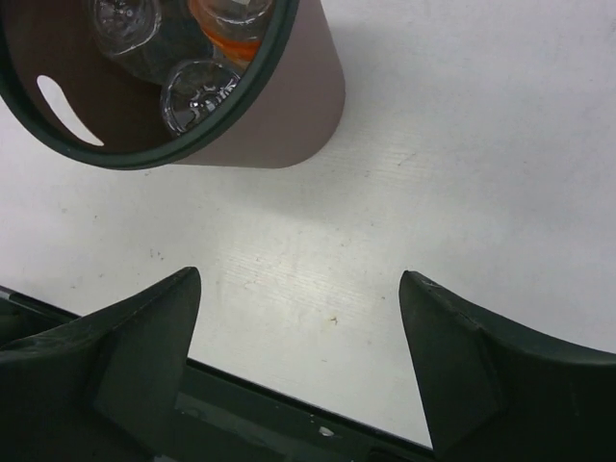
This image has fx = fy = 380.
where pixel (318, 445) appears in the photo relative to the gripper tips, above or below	below
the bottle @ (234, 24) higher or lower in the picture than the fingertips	higher
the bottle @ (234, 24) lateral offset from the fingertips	1.4 inches left
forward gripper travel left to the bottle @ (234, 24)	5.1 inches
